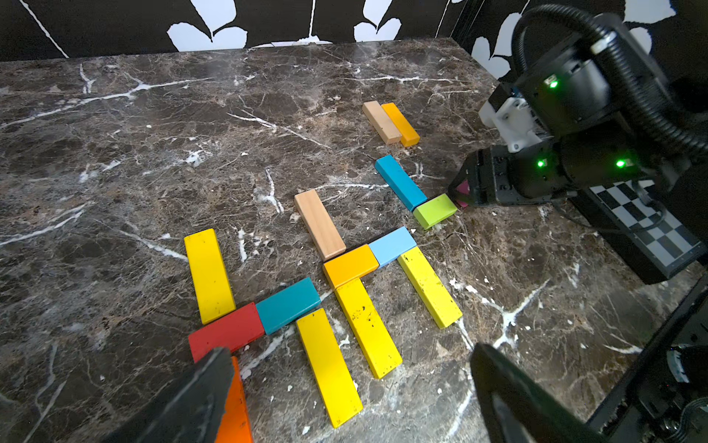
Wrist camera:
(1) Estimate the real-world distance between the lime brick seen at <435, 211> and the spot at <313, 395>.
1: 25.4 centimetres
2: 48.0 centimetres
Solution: 1
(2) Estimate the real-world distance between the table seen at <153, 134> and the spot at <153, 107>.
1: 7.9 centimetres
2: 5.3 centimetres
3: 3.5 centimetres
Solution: 2
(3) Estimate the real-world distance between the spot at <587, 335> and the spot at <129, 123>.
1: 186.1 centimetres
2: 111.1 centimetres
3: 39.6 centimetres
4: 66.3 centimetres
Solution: 4
